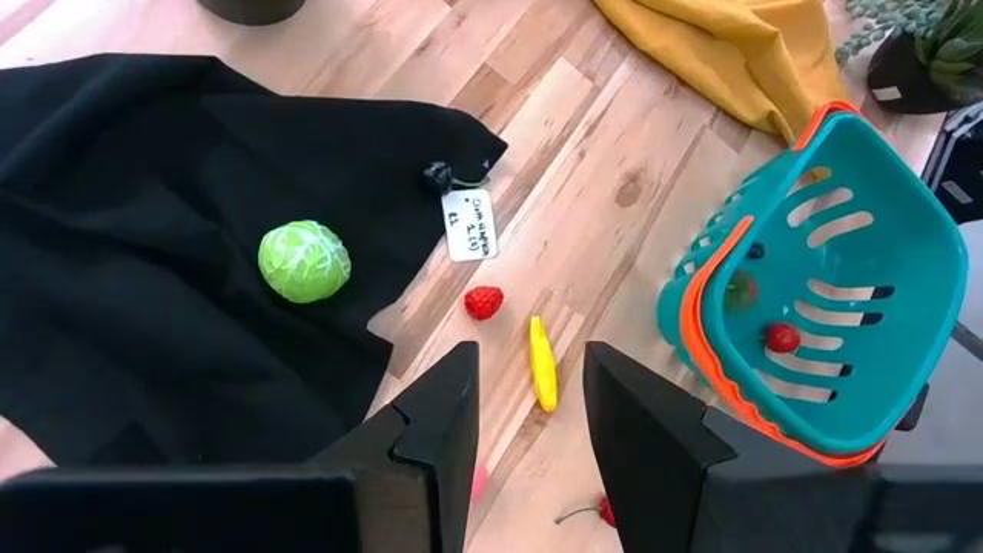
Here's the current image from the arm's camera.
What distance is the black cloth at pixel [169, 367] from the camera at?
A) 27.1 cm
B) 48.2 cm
A)

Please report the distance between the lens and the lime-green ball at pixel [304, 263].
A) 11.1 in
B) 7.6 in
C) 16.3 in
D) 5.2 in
A)

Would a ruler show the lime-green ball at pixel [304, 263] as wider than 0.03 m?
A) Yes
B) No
A)

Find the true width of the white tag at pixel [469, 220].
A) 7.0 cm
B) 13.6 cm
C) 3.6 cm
C)

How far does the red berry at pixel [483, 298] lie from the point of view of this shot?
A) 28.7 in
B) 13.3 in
B)

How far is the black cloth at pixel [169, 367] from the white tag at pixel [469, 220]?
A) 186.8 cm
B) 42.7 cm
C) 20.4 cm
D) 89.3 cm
C)

